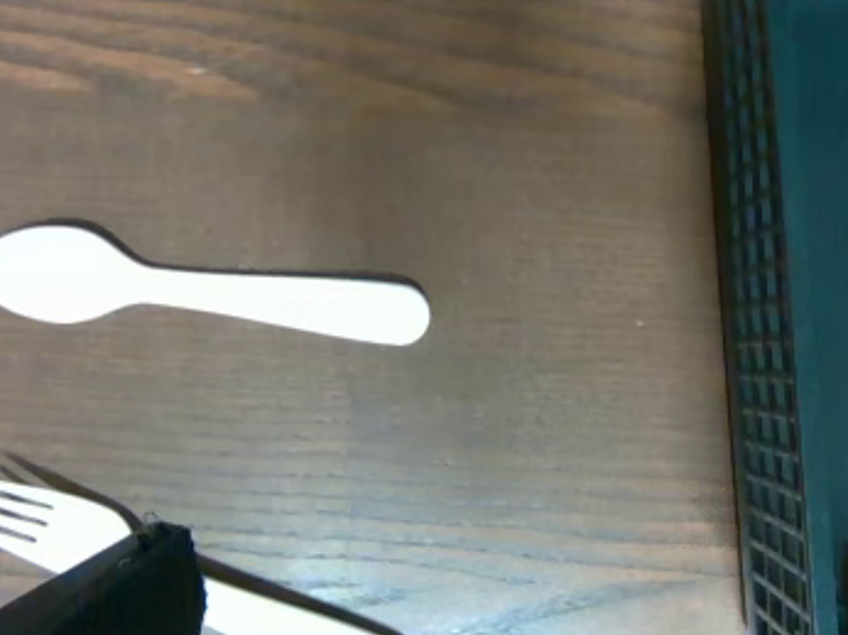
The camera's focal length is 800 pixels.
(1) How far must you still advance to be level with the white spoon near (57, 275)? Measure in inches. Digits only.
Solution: 7
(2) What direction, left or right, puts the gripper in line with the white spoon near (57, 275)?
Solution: left
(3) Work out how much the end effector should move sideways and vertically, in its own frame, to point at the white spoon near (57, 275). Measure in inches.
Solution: left by 6; down by 2
